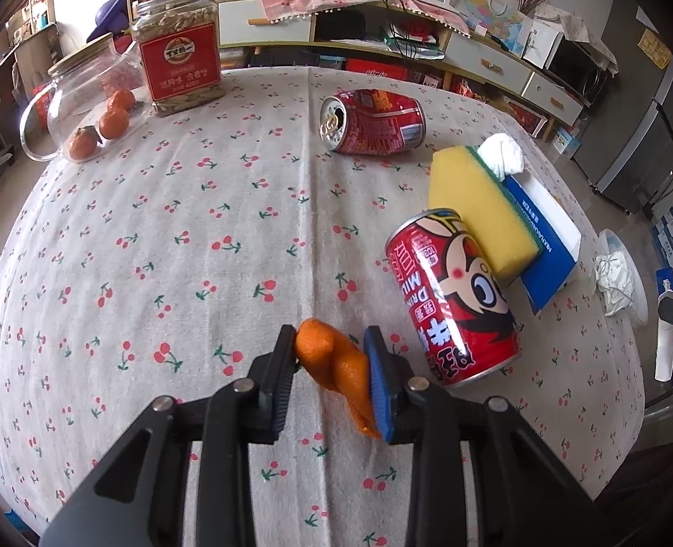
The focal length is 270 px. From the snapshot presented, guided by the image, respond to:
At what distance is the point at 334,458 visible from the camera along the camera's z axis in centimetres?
10.9

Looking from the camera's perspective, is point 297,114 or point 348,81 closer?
point 297,114

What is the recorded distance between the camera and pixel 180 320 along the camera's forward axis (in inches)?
5.10

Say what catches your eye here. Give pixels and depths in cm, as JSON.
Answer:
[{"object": "bench", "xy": [165, 254], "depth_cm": 14.7}, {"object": "orange peel", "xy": [336, 368], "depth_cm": 9.6}, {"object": "upright-tilted milk can", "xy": [451, 298], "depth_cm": 11.5}, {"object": "dented can", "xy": [372, 122], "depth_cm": 19.8}]

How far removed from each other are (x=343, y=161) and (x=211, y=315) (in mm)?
158

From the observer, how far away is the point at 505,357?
0.10 metres

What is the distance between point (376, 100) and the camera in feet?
0.66

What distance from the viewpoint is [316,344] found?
9.6cm

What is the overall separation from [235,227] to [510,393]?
0.688 ft

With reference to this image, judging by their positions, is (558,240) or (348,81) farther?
(348,81)

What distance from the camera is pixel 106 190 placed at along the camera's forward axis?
0.536 feet

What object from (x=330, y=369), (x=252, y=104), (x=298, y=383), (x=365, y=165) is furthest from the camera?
(x=252, y=104)

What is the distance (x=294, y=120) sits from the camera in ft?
0.74

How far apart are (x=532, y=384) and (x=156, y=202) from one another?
0.30 metres

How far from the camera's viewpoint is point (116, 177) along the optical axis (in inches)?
6.76

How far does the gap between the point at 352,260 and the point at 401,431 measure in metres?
0.12

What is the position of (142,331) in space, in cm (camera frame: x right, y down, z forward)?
(-10.9, 3.4, 12.2)

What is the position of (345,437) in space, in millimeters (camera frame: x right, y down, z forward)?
(5, 81, 115)
